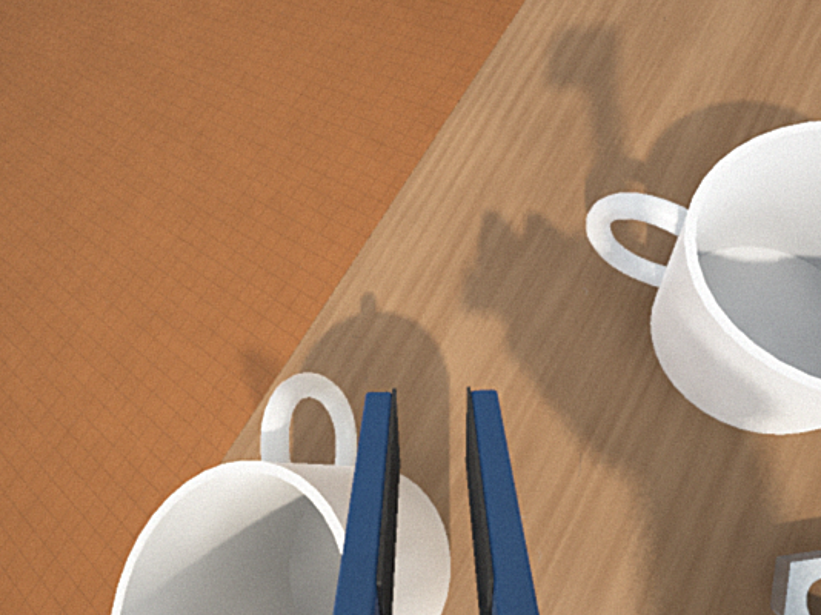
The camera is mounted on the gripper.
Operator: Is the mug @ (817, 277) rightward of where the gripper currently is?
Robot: Yes.
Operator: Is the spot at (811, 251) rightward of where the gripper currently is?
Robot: Yes.
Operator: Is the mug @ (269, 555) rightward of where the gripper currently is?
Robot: No.
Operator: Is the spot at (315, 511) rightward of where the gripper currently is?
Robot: No.
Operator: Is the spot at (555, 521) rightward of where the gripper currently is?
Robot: Yes.
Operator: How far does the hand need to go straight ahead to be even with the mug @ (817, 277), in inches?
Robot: Roughly 4.5 inches.
